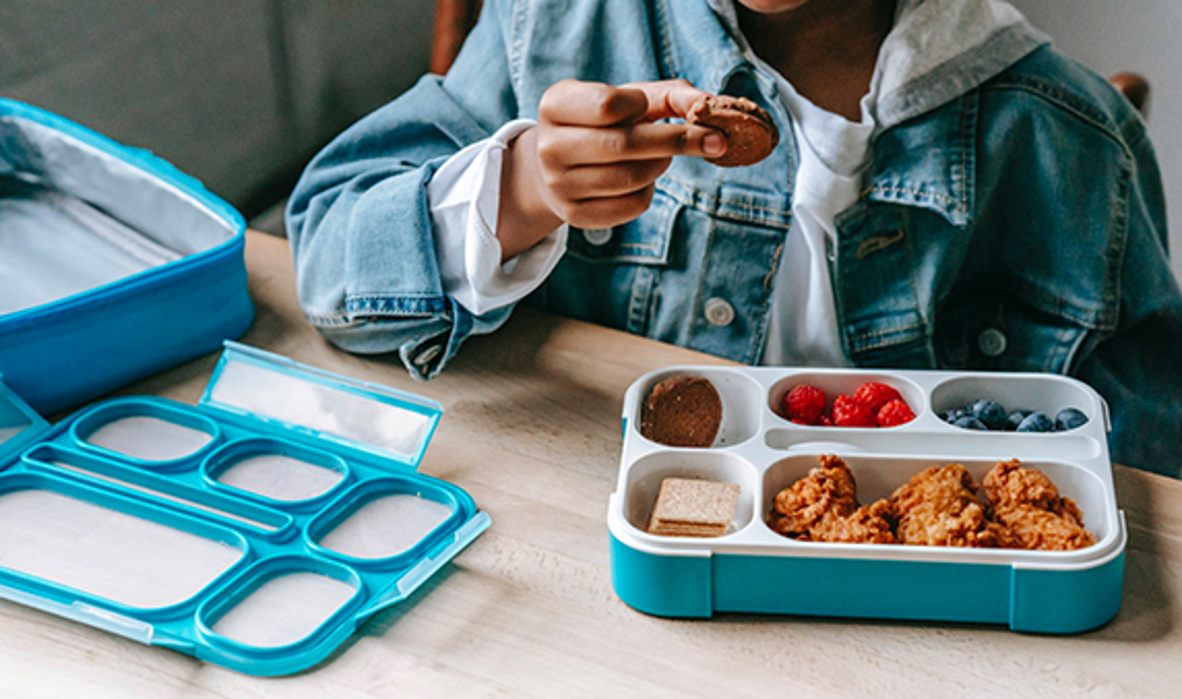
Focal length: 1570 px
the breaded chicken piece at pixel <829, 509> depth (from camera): 31.4 in
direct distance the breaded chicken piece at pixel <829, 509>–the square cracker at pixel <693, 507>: 2.7 in
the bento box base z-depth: 30.7 in
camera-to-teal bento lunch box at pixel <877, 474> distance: 33.1 in
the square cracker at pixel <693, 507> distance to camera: 31.8 in
